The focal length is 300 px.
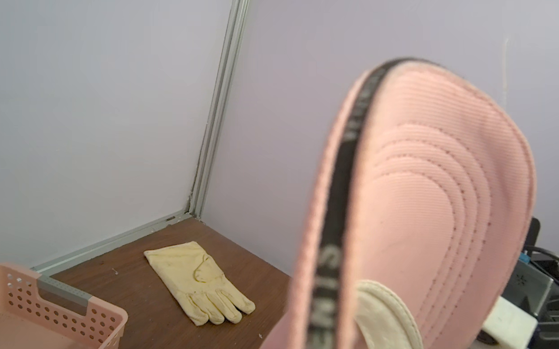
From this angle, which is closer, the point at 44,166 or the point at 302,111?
the point at 44,166

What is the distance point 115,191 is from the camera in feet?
2.063

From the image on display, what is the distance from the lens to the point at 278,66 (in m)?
0.732

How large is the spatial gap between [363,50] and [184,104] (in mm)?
405

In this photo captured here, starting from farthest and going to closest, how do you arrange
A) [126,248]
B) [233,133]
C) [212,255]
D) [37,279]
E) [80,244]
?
1. [233,133]
2. [212,255]
3. [126,248]
4. [80,244]
5. [37,279]

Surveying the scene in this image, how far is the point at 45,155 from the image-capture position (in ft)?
1.575

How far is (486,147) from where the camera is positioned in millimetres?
117

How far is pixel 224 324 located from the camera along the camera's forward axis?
1.771ft

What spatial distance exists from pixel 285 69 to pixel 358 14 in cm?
17.9

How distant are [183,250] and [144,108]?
0.299 meters

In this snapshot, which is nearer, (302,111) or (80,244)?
(80,244)

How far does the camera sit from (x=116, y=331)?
0.378m

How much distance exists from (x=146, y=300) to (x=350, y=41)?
2.042ft

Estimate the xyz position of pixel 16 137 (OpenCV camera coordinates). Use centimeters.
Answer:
(-37.9, -4.8, 43.7)

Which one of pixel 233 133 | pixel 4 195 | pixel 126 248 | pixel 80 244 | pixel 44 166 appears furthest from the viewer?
pixel 233 133

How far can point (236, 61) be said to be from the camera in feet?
2.538

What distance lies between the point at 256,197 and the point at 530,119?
581mm

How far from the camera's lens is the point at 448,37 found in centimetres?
58.7

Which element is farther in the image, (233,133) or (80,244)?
(233,133)

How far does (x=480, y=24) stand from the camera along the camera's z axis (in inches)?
22.27

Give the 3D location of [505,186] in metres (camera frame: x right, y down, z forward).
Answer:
(0.090, 0.005, 0.122)

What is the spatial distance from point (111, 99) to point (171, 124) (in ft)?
0.543

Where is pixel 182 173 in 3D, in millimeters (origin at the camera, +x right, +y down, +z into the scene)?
(-258, 4, 805)
